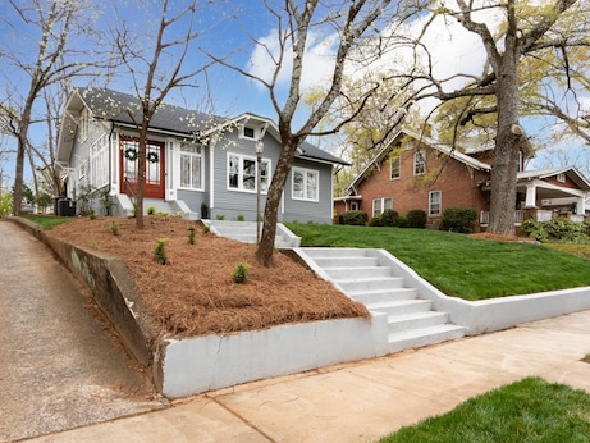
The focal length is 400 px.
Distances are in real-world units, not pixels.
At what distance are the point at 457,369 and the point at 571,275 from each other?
6564 mm

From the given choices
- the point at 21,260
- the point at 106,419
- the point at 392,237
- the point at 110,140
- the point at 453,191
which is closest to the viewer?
the point at 106,419

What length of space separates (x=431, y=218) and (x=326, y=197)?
8693 mm

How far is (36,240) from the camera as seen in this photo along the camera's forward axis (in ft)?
33.6

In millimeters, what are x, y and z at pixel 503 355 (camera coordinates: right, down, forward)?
(2592, 1659, 4789)

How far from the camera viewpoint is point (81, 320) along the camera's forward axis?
490cm

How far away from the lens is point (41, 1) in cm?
765

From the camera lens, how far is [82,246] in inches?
260

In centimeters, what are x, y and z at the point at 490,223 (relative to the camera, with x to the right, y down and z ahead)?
(704, 7, 1393)

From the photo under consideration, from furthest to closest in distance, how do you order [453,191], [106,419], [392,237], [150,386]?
[453,191] → [392,237] → [150,386] → [106,419]

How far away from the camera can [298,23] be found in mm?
6113

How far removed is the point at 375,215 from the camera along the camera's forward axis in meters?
27.2

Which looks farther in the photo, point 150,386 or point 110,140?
point 110,140

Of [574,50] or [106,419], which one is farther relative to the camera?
[574,50]

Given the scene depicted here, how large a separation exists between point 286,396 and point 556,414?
2175mm

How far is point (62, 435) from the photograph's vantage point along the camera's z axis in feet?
9.18

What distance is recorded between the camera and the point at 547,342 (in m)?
5.39

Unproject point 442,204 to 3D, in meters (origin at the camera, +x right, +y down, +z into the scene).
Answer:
(9.17, -1.06, 24.33)

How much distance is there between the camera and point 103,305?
512cm

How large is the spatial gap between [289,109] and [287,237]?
4.31 m

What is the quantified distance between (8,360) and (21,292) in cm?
210

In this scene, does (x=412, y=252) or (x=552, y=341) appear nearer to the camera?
(x=552, y=341)

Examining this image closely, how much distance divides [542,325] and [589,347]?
1.54 meters
